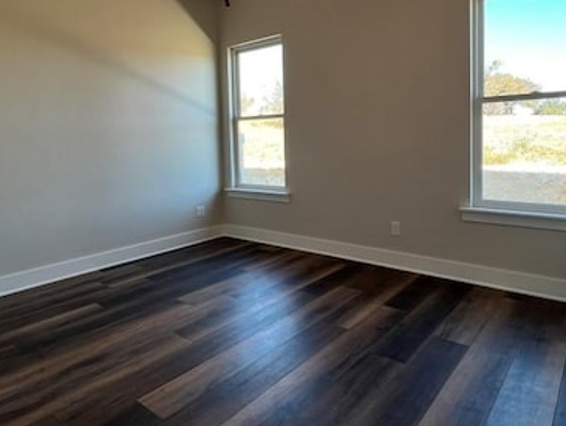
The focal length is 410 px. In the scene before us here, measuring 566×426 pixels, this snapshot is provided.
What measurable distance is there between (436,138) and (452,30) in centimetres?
86

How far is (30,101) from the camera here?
3332 millimetres

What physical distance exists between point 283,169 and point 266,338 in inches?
90.1

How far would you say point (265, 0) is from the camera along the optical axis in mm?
4127

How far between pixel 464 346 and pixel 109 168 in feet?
10.9

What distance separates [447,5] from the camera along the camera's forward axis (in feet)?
9.74

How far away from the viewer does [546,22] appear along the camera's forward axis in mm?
2665

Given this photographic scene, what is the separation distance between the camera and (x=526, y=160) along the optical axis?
115 inches

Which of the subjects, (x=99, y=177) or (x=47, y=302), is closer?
(x=47, y=302)

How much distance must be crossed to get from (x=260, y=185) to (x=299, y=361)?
276 cm

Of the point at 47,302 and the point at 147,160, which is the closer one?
the point at 47,302

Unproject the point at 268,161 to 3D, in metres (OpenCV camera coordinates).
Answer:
(-0.17, -0.62, 4.63)

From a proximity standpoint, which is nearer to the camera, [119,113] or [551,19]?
[551,19]

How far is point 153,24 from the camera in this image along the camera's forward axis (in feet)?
13.2

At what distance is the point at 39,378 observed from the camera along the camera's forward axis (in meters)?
2.21

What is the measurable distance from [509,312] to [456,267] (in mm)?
635

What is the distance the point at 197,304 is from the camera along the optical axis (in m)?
3.05

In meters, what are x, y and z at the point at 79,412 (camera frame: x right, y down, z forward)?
(-0.89, 0.85, 1.94)

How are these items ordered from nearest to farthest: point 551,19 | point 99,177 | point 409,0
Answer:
point 551,19, point 409,0, point 99,177

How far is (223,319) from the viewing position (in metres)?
2.78

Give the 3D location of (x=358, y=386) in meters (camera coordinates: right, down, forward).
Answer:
(0.36, 0.80, 2.04)

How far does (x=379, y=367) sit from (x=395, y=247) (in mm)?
1639

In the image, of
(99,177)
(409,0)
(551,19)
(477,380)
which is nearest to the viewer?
(477,380)
